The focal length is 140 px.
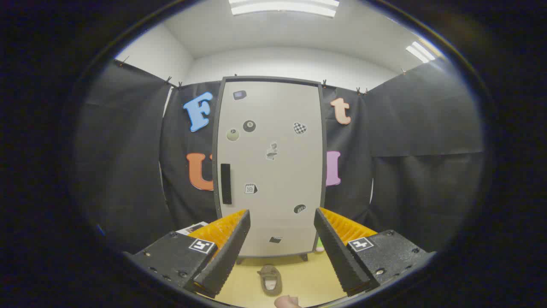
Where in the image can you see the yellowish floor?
[299,273]

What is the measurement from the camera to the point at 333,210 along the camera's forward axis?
1.135m

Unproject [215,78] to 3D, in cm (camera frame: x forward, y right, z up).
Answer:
(132.7, -77.8, 115.0)

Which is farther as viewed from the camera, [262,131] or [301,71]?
[301,71]

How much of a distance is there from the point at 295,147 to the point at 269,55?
5.589 ft

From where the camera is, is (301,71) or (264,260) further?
(301,71)

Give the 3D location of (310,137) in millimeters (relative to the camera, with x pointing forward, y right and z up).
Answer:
(458, 107, 85)

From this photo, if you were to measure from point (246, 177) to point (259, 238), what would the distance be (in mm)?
281

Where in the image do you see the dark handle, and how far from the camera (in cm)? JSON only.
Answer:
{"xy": [225, 183], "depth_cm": 41.6}

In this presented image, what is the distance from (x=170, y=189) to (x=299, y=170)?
1.178m

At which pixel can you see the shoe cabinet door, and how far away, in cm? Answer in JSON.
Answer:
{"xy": [270, 167], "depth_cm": 44.5}

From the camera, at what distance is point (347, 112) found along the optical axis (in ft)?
3.692

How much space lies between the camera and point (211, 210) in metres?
0.969

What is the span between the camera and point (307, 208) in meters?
0.465

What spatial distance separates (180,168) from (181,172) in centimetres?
3.8

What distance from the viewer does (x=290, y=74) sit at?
121.3 centimetres

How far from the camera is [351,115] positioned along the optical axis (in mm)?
1125

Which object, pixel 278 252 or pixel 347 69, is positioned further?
pixel 347 69

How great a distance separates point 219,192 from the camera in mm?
419

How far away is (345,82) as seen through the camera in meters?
1.178
